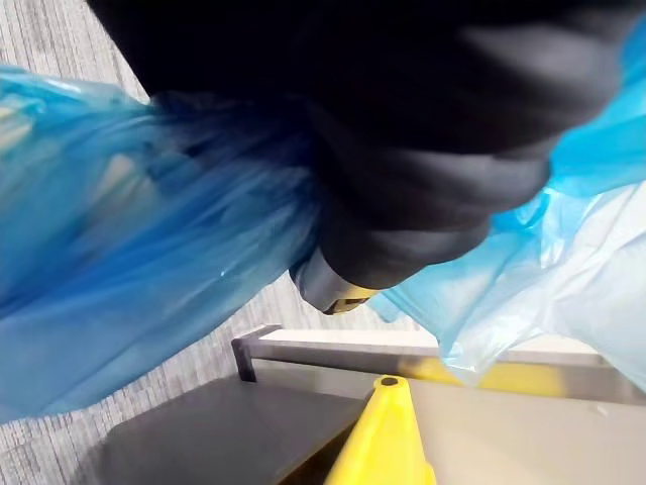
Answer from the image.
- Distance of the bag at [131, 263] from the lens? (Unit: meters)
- The depth is 0.104 m.
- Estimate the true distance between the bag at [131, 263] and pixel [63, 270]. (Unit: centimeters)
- Looks like 2.1 cm.
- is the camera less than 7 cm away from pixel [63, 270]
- no
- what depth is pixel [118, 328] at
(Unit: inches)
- Roughly 4.2 in.
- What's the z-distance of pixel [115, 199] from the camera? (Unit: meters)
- I'd estimate 0.104 m.
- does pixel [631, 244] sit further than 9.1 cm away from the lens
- yes
